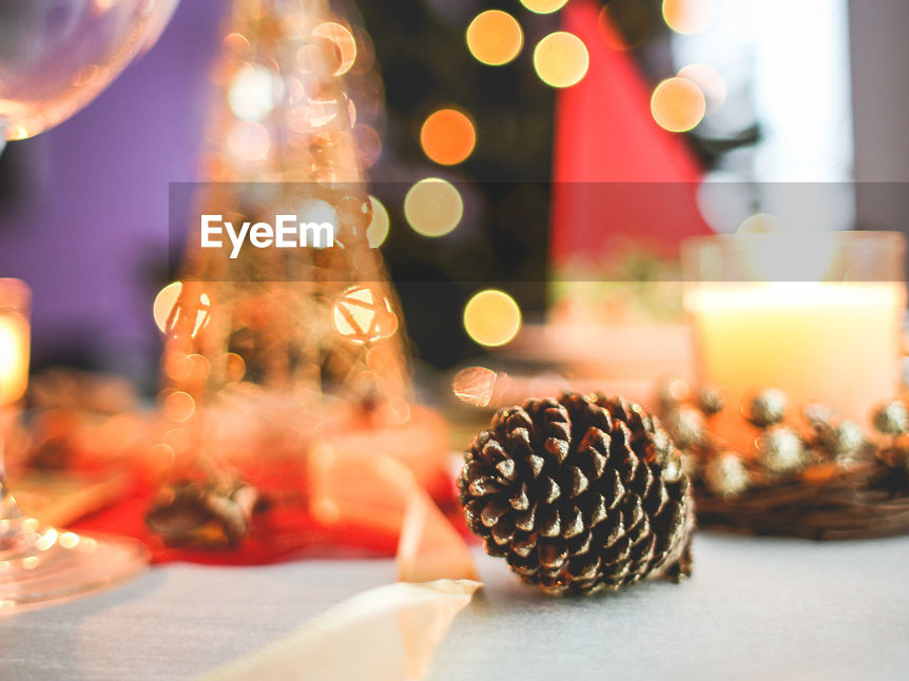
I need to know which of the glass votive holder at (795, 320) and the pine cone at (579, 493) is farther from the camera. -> Farther: the glass votive holder
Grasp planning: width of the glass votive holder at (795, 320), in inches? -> Around 2.7 inches across.
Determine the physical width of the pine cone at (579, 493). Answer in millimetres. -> It's about 57 millimetres across.
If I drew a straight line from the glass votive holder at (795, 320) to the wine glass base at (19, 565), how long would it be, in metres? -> Approximately 0.240 metres.
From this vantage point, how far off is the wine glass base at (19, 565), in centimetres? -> Looks like 29.6 centimetres.
